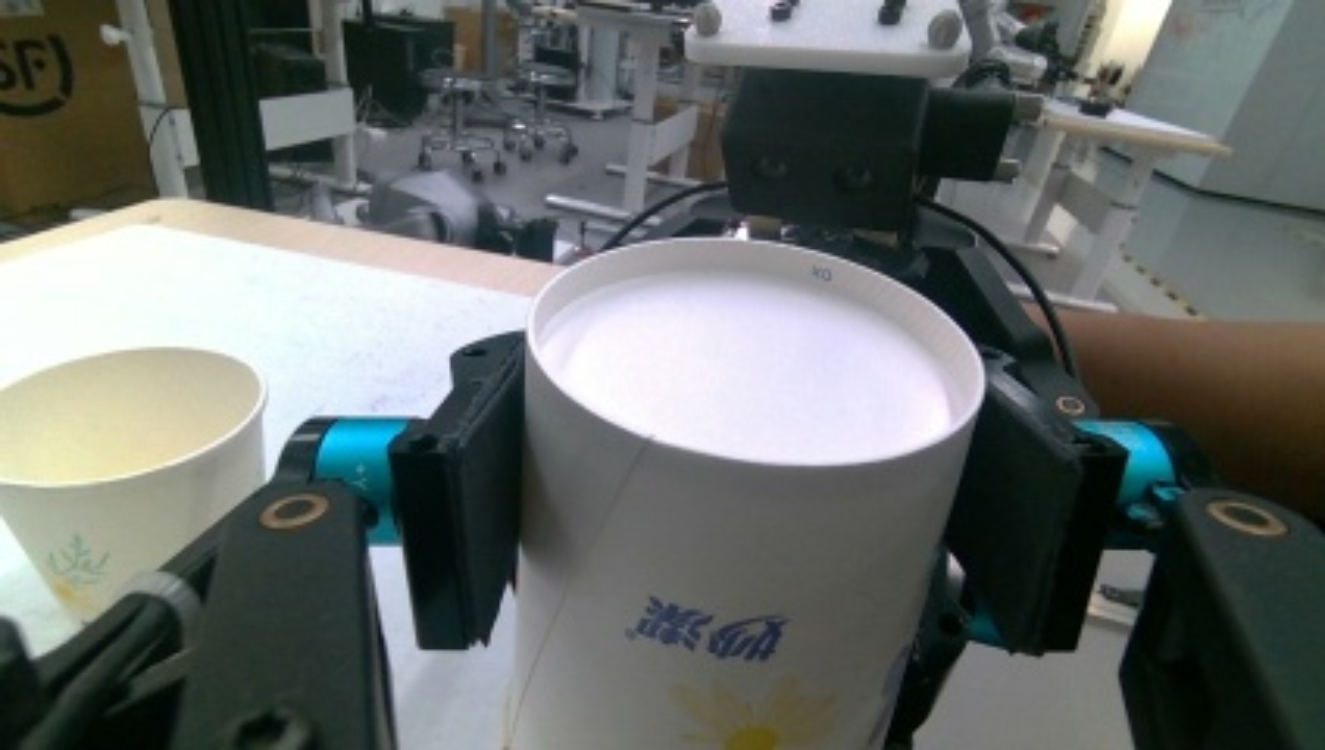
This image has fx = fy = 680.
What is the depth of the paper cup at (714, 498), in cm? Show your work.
Actual size ≈ 5.1 cm
Opposite edges: (526, 488), (944, 512)
Size in pixels = √((944 − 526)² + (512 − 488)²) = 419 px
Distance = focal length × actual size ÷ size in pixels = 680 × 5.1 ÷ 419 = 8.3 cm
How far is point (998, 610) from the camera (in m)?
0.084
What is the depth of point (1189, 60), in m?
4.031
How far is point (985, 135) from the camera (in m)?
0.138
